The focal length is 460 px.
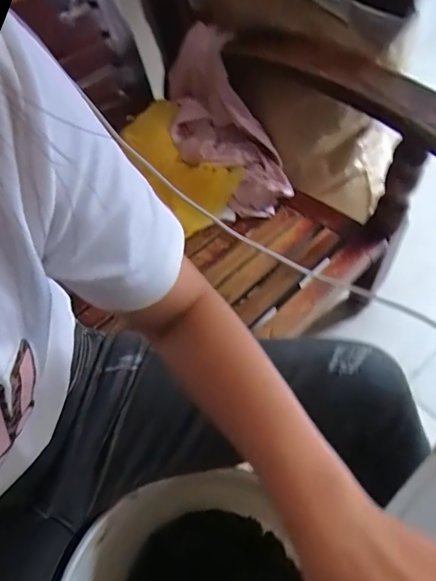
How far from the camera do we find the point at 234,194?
2.878 ft

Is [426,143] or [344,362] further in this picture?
[426,143]

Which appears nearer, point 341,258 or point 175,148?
point 341,258

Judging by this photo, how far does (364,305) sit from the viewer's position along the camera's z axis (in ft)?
3.357

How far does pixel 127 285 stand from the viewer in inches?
11.59

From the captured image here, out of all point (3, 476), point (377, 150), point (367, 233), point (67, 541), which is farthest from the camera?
point (377, 150)

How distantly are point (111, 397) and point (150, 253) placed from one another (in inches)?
10.26

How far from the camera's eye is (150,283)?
302 millimetres

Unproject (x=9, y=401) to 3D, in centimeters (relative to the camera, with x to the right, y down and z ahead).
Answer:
(-12.6, 6.7, 27.9)

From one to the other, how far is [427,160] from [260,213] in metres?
0.317

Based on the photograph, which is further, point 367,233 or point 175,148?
point 175,148

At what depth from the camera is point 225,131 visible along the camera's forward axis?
2.933ft

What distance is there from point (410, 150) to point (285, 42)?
26.8 centimetres

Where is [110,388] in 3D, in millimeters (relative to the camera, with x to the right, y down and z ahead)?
(-117, 108, 506)

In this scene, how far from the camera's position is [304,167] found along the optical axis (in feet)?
3.465

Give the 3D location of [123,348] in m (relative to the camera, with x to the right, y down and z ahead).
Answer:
(-0.109, 0.066, 0.531)

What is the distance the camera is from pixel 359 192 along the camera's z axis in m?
1.055

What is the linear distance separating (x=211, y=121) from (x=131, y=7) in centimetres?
35.4

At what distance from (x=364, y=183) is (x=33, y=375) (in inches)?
35.52

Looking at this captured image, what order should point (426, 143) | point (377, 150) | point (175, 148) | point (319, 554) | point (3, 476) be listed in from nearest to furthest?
point (319, 554), point (3, 476), point (426, 143), point (175, 148), point (377, 150)

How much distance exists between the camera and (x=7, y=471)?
0.369 meters

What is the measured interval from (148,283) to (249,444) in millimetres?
131

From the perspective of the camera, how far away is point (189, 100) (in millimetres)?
894
